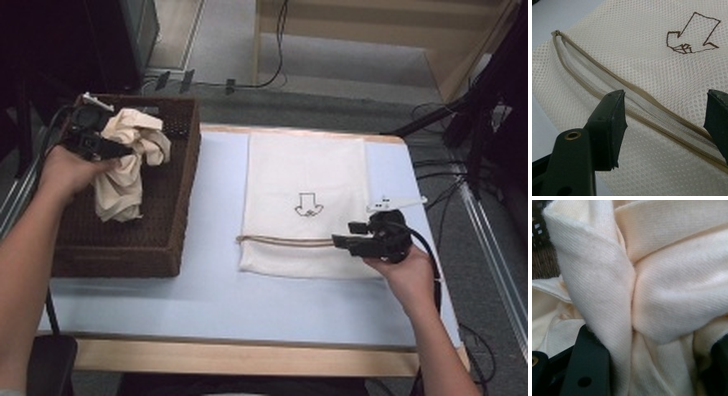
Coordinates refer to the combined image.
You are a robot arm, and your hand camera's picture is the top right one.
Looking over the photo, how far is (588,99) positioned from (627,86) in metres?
0.039

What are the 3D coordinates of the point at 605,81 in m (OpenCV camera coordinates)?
(-0.025, -0.018, 0.192)

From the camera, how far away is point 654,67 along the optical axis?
0.606 ft

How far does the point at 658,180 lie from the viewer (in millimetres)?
132

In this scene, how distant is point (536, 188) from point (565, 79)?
0.467ft

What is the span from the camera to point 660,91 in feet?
0.556

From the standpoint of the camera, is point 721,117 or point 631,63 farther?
point 631,63

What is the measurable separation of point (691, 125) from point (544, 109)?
0.499 ft

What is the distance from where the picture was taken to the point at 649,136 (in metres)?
0.141

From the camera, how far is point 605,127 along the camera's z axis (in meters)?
0.074

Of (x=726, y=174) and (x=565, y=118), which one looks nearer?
(x=726, y=174)

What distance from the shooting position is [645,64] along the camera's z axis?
0.623 ft

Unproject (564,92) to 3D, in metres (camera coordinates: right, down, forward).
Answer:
(-0.067, -0.006, 0.196)

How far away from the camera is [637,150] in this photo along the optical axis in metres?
0.143

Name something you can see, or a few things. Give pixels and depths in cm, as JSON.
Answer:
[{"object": "arrow", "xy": [691, 35], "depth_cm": 19.2}, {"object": "zipper", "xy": [589, 87], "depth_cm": 18.4}]

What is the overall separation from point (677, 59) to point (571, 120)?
12.1 centimetres

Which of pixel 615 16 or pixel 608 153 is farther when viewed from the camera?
pixel 615 16

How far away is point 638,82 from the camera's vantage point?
18.3 cm
